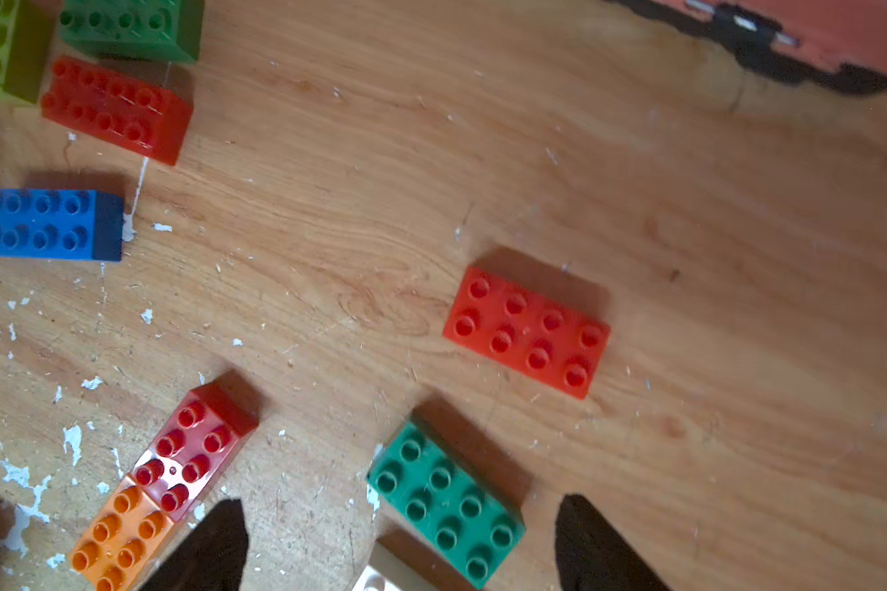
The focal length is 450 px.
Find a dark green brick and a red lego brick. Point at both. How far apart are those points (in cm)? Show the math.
Dark green brick: at (471, 525), depth ≈ 18.9 cm
Red lego brick: at (537, 337), depth ≈ 19.0 cm
Offset across the image ≈ 7.9 cm
Depth offset = 19.0 - 18.9 = 0.1 cm
Total distance = √(offset across the image² + depth offset²) = √(7.9² + 0.1²) = 7.9 cm
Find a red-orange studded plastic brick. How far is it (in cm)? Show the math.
Pixel: (196, 445)
Edges: (163, 428), (220, 472)
Size in the image = √((220 - 163)² + (472 - 428)²) = 72 px
Actual size ≈ 3.3 cm
Depth = focal length × actual size / size in the image = 450 × 3.3 / 72 = 20.6 cm
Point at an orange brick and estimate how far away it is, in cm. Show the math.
Pixel: (129, 531)
Edges: (90, 582), (151, 501)
Size in the image = √((151 - 90)² + (582 - 501)²) = 101 px
Actual size ≈ 4.5 cm
Depth = focal length × actual size / size in the image = 450 × 4.5 / 101 = 20.0 cm
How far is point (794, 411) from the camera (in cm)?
19.3
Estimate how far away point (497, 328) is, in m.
0.19
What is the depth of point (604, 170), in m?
0.21
